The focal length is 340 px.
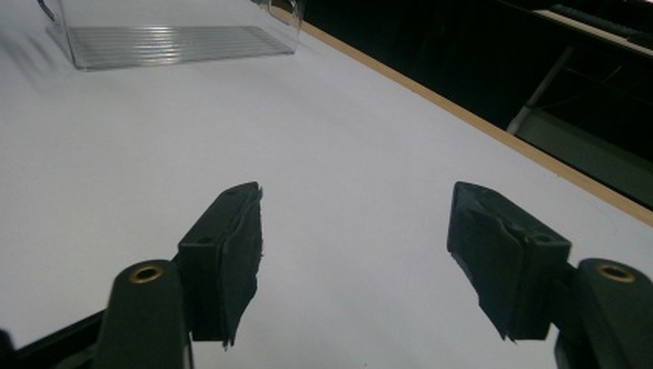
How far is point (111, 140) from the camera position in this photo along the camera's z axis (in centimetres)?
23.2

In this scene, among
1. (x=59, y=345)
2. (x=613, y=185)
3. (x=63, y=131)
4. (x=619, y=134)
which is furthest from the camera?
(x=619, y=134)

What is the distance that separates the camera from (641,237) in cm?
31.0

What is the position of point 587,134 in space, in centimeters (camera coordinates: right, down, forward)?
(109.1, -21.3, 137.7)

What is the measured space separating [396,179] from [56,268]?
0.231 m

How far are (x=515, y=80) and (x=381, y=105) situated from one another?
1.548m

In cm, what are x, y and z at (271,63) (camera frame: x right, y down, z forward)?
(-6.4, -14.7, 40.2)

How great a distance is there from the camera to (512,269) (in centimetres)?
7.1

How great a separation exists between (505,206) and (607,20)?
5.153 feet

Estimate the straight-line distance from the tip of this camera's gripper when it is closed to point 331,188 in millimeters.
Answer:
140

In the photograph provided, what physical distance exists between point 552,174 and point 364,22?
4.376 ft

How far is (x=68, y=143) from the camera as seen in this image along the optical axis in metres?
0.220

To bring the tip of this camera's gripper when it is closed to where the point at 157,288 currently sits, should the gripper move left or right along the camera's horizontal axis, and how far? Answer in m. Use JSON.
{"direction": "left", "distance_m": 0.039}

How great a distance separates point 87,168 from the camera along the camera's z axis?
20.7cm

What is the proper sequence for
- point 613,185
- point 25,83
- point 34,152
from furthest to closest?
point 613,185 > point 25,83 > point 34,152

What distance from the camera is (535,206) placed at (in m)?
0.305

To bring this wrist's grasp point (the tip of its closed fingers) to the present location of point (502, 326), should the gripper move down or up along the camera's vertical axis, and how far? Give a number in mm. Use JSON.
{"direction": "down", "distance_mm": 23}

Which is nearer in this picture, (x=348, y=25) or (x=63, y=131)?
(x=63, y=131)

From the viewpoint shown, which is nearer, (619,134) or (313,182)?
(313,182)

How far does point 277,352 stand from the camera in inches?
6.02

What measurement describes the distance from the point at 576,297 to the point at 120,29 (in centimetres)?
36.2

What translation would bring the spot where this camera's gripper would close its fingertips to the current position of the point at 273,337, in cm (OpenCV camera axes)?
(-3.3, 6.4, 4.6)

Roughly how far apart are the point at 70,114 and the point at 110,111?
0.025 m

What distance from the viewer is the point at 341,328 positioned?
6.69 inches

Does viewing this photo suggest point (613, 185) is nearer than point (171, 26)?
No

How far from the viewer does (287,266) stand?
0.189 m

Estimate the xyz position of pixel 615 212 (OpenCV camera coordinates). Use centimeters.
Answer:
(29.1, 2.7, 33.2)
